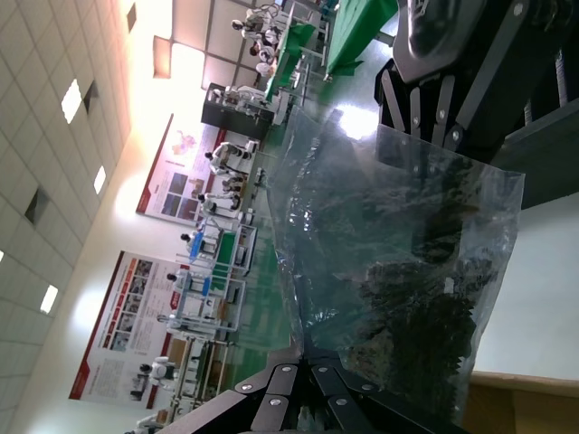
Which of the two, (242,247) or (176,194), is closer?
(242,247)

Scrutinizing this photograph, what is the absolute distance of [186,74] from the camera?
8.344 m

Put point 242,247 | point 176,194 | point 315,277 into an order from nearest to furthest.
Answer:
point 315,277 → point 242,247 → point 176,194

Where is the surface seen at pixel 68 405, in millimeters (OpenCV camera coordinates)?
(-3924, 3413, 6296)

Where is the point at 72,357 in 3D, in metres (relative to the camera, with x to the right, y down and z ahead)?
(-3.958, 2.629, 6.489)

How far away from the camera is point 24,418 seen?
6049 millimetres

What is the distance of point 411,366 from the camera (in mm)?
189

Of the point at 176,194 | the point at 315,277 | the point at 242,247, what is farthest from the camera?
the point at 176,194

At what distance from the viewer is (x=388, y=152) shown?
7.87 inches

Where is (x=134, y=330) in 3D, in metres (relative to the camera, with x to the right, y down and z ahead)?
(-2.905, 2.191, 6.713)

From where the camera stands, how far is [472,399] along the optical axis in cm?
40.8

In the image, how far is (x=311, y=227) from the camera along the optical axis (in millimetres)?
183

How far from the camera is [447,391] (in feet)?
0.629

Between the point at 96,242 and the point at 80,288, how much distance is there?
0.958 m

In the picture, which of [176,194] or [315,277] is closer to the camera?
[315,277]

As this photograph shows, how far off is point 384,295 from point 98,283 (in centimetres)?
790.6

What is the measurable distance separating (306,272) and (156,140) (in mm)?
8734

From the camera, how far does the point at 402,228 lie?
0.193m

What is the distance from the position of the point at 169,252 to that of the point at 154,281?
68.5 cm

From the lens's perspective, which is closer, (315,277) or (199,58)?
(315,277)

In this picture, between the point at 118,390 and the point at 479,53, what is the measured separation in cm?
782.4

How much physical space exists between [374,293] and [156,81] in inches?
363.74

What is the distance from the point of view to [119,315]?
6789 mm
